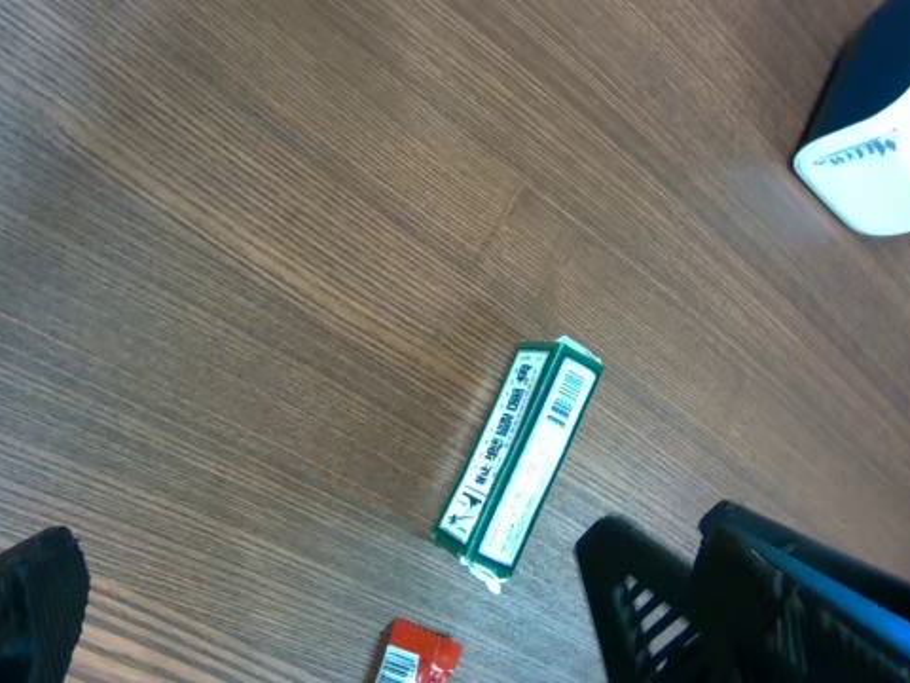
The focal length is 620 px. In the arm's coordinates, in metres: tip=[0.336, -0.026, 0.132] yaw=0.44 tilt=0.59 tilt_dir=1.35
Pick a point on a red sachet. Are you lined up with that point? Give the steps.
Red sachet: pixel (416, 655)
Where the gripper would land: (242, 431)
Gap right in the picture ~ 0.072 m
Gap up in the picture ~ -0.097 m
Picture right, in the arm's axes = (cos(yaw), sin(yaw)) = (cos(0.44), sin(0.44)) = (0.905, 0.426)
Picture up, in the arm's axes = (-sin(yaw), cos(yaw)) = (-0.426, 0.905)
Move = gap right * picture right + gap up * picture up = 0.072 * (0.905, 0.426) + (-0.097) * (-0.426, 0.905) = (0.106, -0.057) m
New position = tip + move = (0.336, -0.026) + (0.106, -0.057) = (0.442, -0.083) m
Distance to move = sqrt(0.106**2 + (-0.057)**2) = 0.120 m
Lined up (within 0.02 m)? 0.120 >= 0.02, so no
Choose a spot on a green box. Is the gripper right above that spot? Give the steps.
Green box: pixel (482, 530)
Where the gripper would land: (242, 431)
Gap right in the picture ~ 0.085 m
Gap up in the picture ~ -0.037 m
Picture right, in the arm's axes = (cos(yaw), sin(yaw)) = (cos(0.44), sin(0.44)) = (0.905, 0.426)
Picture up, in the arm's axes = (-sin(yaw), cos(yaw)) = (-0.426, 0.905)
Move = gap right * picture right + gap up * picture up = 0.085 * (0.905, 0.426) + (-0.037) * (-0.426, 0.905) = (0.093, 0.003) m
New position = tip + move = (0.336, -0.026) + (0.093, 0.003) = (0.429, -0.023) m
Distance to move = sqrt(0.093**2 + 0.003**2) = 0.093 m
Lined up (within 0.02 m)? 0.093 >= 0.02, so no
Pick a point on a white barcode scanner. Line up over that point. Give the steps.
White barcode scanner: pixel (895, 160)
Where the gripper would land: (242, 431)
Gap right in the picture ~ 0.315 m
Gap up in the picture ~ 0.128 m
Picture right, in the arm's axes = (cos(yaw), sin(yaw)) = (cos(0.44), sin(0.44)) = (0.905, 0.426)
Picture up, in the arm's axes = (-sin(yaw), cos(yaw)) = (-0.426, 0.905)
Move = gap right * picture right + gap up * picture up = 0.315 * (0.905, 0.426) + 0.128 * (-0.426, 0.905) = (0.231, 0.250) m
New position = tip + move = (0.336, -0.026) + (0.231, 0.250) = (0.567, 0.224) m
Distance to move = sqrt(0.231**2 + 0.250**2) = 0.340 m
Lined up before the move (within 0.02 m)? 0.340 >= 0.02, so no
